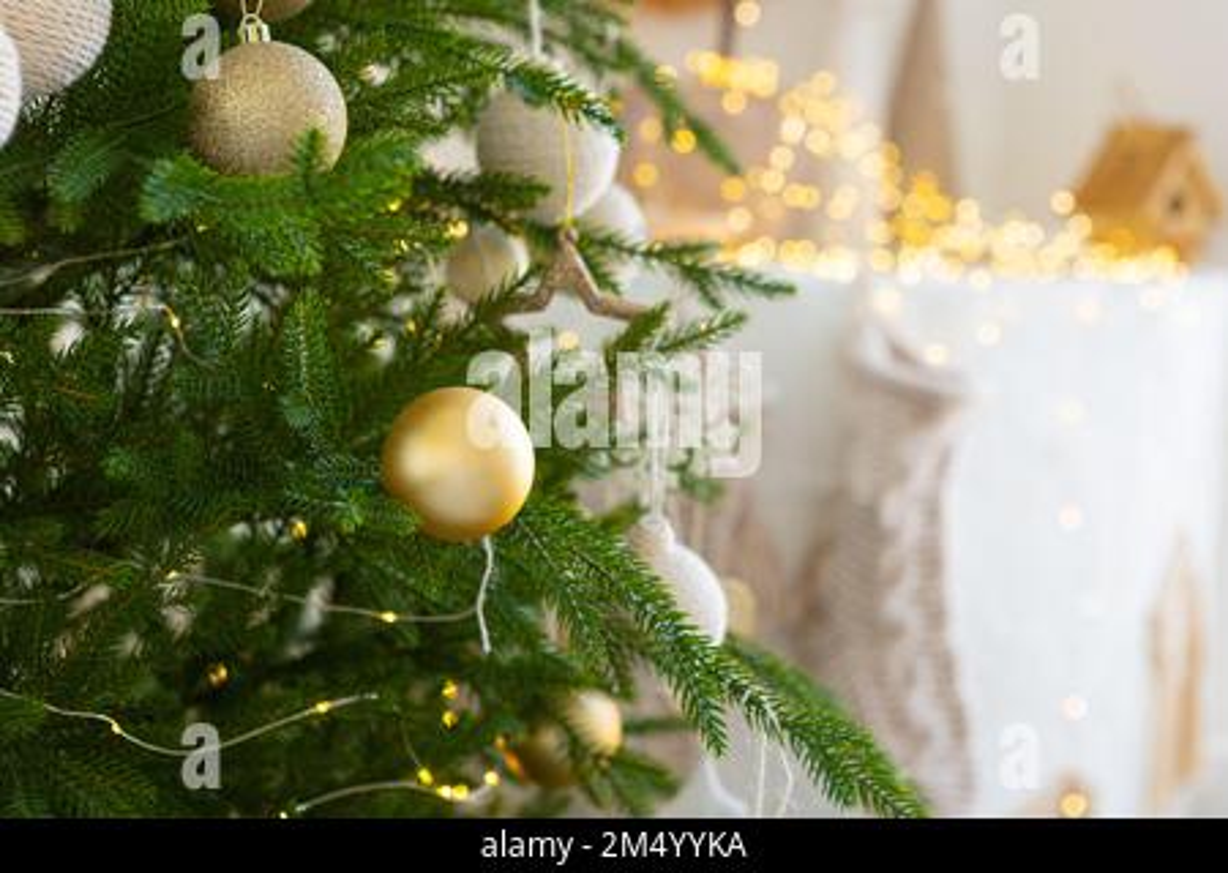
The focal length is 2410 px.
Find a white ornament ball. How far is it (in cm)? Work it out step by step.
Pixel: (547, 154)
Edges: (481, 118), (607, 189)
Apparent size = √((607 − 481)² + (189 − 118)²) = 145 px
Real size ≈ 7.2 cm
Distance from the camera = focal length × real size ÷ apparent size = 2410 × 7.2 ÷ 145 = 119.7 cm
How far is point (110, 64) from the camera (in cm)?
105.0
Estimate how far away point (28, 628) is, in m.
1.11
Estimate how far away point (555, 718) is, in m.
1.35
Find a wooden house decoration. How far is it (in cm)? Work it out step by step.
Pixel: (1150, 192)
Edges: (1098, 156), (1210, 233)
Apparent size = √((1210 − 1098)² + (233 − 156)²) = 136 px
Real size ≈ 17.0 cm
Distance from the camera = focal length × real size ÷ apparent size = 2410 × 17.0 ÷ 136 = 301.2 cm
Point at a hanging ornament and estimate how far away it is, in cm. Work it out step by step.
Pixel: (266, 107)
Edges: (192, 126), (339, 85)
Apparent size = √((339 − 192)² + (126 − 85)²) = 153 px
Real size ≈ 6.5 cm
Distance from the camera = focal length × real size ÷ apparent size = 2410 × 6.5 ÷ 153 = 102.4 cm
